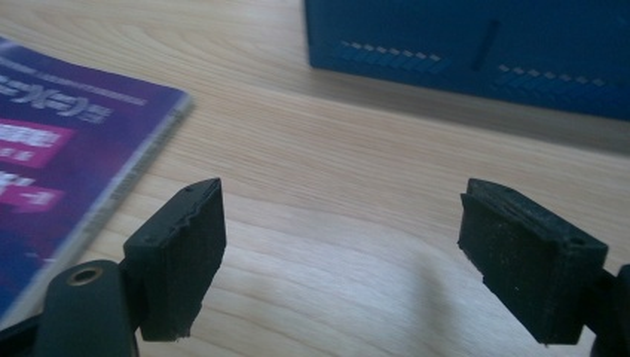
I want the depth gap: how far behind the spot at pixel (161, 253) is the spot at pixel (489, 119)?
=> about 10.0 centimeters
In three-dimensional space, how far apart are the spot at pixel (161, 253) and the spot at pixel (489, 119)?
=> about 15.5 centimeters
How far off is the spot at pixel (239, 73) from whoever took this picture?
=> about 18.6 centimeters
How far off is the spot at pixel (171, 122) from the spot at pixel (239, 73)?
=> about 4.9 centimeters
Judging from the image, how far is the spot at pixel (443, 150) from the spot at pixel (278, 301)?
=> about 9.7 centimeters
